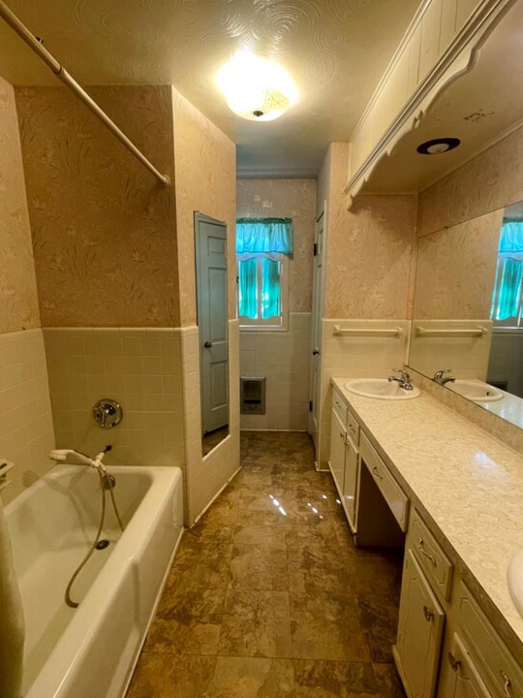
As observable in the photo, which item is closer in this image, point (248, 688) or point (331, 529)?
point (248, 688)

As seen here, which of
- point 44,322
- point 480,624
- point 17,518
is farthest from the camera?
point 44,322

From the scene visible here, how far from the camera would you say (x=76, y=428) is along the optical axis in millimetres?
1861

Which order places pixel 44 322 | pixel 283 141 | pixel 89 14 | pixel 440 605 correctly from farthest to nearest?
pixel 283 141, pixel 44 322, pixel 89 14, pixel 440 605

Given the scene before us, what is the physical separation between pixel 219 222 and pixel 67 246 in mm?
911

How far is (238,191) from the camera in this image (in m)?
2.98

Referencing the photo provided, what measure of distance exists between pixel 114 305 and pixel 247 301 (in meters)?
1.58

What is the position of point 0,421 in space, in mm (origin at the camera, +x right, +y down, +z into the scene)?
(-1245, 344, 1481)

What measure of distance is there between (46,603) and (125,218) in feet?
6.08

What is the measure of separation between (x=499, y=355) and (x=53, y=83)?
2518mm

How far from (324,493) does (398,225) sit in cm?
202

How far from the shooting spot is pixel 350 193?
2212 mm

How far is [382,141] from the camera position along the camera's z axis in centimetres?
157

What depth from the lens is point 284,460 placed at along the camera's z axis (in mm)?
2786

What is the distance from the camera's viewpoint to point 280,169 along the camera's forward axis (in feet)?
9.09

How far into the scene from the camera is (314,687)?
1.18 meters

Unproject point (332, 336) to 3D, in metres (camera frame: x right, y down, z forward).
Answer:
(0.54, -0.09, 2.42)

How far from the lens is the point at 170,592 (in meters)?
1.54

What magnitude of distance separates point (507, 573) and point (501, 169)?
1.64 metres

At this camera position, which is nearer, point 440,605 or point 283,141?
point 440,605

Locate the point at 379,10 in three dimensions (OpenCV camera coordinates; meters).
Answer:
(0.42, -1.22, 1.17)

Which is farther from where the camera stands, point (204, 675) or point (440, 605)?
point (204, 675)

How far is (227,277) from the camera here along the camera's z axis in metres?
2.22
